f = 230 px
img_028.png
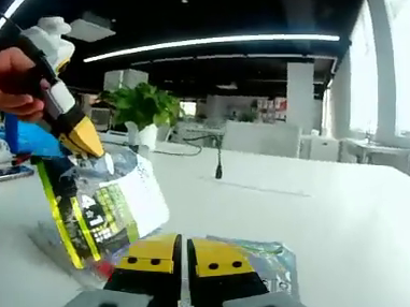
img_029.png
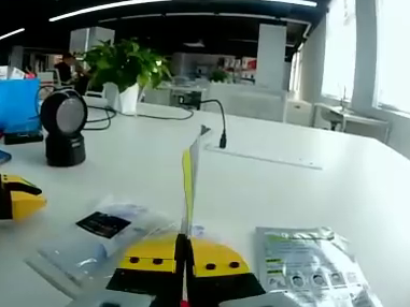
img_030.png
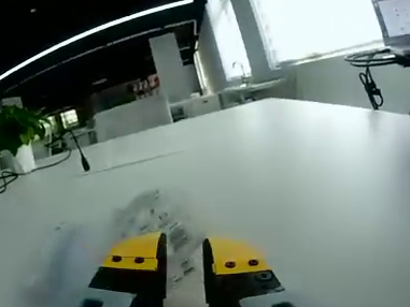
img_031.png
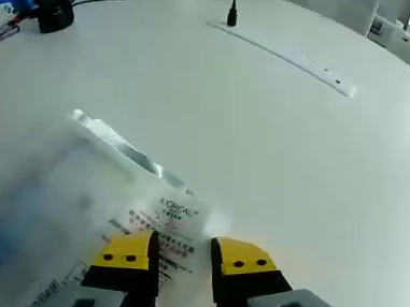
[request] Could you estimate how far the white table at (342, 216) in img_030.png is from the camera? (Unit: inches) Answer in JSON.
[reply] {"result_in": 6.2}
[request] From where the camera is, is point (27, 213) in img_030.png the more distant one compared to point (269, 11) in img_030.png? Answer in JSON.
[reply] {"result": false}
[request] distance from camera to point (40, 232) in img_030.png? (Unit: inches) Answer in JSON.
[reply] {"result_in": 9.6}
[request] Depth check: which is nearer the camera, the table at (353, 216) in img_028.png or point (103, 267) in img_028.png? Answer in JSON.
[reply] {"result": "point (103, 267) in img_028.png"}
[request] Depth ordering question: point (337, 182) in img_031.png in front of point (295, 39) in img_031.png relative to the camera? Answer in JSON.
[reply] {"result": true}
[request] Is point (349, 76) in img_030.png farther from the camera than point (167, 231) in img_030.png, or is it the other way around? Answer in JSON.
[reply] {"result": "point (349, 76) in img_030.png"}
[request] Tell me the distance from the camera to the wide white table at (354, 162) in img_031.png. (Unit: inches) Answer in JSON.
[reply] {"result_in": 7.1}
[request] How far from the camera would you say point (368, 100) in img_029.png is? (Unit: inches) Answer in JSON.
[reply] {"result_in": 68.0}
